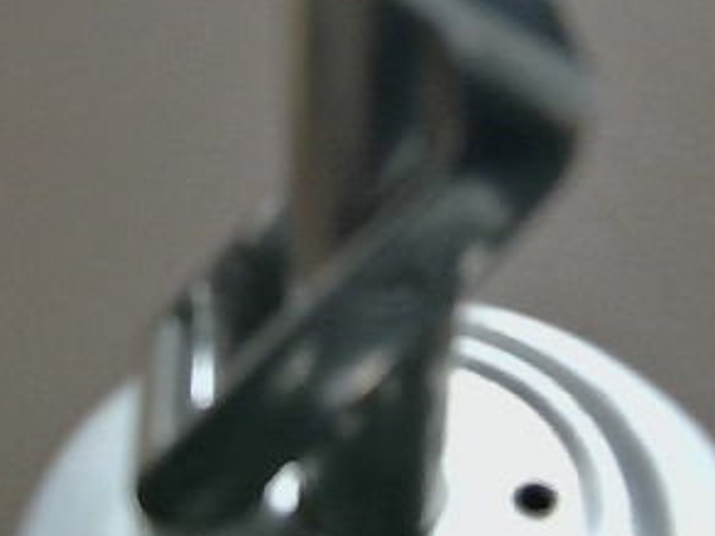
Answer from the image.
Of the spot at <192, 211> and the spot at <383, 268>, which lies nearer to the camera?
The spot at <383, 268>, by the look of it.
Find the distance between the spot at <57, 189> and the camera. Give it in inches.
Roughly 13.2in.
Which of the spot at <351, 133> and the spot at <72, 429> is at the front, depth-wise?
Closer: the spot at <351, 133>
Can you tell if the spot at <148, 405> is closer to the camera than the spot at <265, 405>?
no
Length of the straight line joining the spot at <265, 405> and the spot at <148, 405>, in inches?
That's roughly 1.3in.
